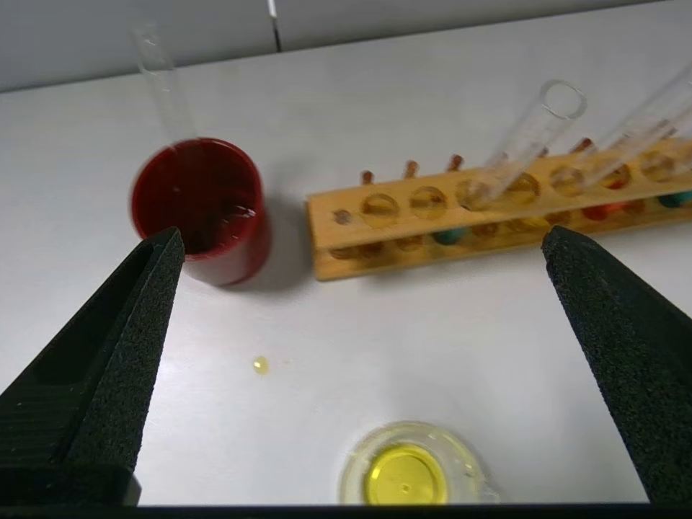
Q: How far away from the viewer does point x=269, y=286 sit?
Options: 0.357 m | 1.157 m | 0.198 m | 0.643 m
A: 0.357 m
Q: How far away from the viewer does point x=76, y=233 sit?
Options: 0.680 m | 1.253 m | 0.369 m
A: 0.369 m
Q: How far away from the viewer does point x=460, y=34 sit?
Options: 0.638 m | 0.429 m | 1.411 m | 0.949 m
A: 0.429 m
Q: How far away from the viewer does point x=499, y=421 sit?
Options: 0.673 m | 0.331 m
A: 0.331 m
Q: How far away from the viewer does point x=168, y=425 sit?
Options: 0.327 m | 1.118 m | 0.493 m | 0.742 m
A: 0.327 m
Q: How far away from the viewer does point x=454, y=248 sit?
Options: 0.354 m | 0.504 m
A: 0.354 m
